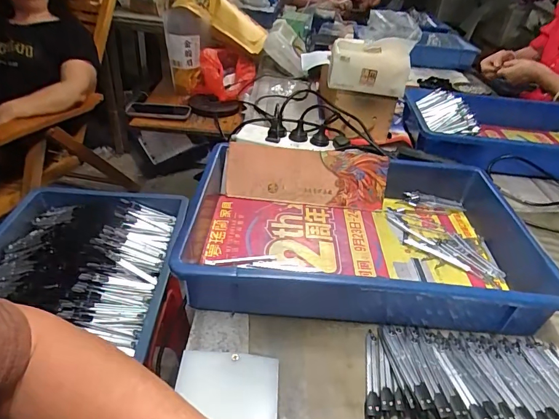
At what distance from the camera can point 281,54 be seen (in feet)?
3.43

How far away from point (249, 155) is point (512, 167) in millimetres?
500

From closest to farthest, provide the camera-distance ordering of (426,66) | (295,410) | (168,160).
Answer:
(295,410), (426,66), (168,160)

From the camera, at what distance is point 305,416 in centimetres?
34.9

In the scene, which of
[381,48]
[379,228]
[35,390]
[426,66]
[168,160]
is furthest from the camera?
[168,160]

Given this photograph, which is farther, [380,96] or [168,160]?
[168,160]

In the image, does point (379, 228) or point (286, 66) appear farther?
point (286, 66)

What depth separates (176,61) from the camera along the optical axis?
1.08 metres

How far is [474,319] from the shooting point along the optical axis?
0.43m

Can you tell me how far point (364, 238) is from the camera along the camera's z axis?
1.800 feet

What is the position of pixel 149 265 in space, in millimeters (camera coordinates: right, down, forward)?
(-212, 92, 642)

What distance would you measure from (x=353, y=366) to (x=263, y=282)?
4.91 inches

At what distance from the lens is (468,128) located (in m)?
0.70

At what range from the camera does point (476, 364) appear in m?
0.39

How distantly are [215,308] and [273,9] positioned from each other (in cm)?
121.6

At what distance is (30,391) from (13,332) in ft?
0.13

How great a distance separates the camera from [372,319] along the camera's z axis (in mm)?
432

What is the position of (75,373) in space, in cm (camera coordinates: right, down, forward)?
(-14.0, 11.3, 27.3)

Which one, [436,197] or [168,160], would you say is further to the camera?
[168,160]

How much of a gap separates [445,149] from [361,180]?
0.23 meters

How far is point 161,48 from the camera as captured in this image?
1.43 metres

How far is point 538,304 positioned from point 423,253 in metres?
0.15

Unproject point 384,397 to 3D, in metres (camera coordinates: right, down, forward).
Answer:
(0.099, 0.177, 0.362)
